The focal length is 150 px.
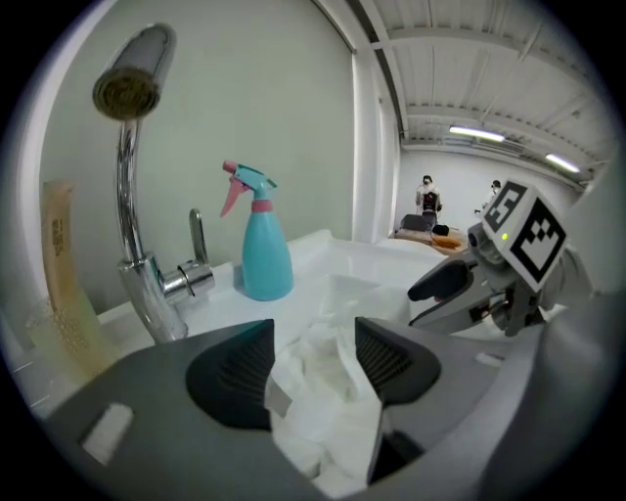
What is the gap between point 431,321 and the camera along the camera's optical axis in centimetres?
11.7

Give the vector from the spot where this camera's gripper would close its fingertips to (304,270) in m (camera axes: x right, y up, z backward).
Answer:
(-0.032, 0.003, -0.217)

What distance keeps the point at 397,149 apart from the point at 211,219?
127.98 inches

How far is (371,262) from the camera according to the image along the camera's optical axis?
385 mm

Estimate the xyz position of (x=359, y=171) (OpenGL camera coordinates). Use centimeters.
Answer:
(36.8, 63.6, -111.0)

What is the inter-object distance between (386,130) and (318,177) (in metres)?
1.860

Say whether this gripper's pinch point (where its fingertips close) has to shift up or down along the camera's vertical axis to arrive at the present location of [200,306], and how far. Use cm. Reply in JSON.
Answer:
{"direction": "down", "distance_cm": 3.3}

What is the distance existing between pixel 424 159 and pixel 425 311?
15.037 ft

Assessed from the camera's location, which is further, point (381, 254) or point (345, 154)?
point (345, 154)

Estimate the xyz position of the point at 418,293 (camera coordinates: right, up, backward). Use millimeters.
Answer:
(149, -65, -182)

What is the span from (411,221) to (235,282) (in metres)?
2.563

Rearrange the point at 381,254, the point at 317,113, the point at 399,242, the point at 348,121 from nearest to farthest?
the point at 381,254 < the point at 317,113 < the point at 348,121 < the point at 399,242

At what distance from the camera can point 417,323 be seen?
13.1 centimetres

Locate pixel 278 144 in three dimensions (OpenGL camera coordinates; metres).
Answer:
(-0.130, 0.368, -0.447)

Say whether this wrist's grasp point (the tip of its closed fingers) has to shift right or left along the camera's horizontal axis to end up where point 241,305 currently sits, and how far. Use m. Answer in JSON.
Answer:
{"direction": "left", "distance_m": 0.120}

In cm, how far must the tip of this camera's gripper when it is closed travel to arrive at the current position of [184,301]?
17.5

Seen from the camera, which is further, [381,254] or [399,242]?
[399,242]

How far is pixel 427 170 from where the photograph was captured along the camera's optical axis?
2.975m

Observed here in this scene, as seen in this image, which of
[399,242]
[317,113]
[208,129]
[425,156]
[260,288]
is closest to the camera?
[260,288]

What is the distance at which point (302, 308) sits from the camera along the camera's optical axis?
0.734 feet

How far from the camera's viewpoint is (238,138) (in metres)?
0.326

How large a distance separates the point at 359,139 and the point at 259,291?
4.405 ft

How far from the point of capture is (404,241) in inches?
62.84

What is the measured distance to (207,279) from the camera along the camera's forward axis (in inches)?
6.23

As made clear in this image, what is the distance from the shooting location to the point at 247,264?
8.05 inches

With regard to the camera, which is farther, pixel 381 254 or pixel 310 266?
pixel 381 254

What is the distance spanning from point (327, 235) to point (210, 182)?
389 mm
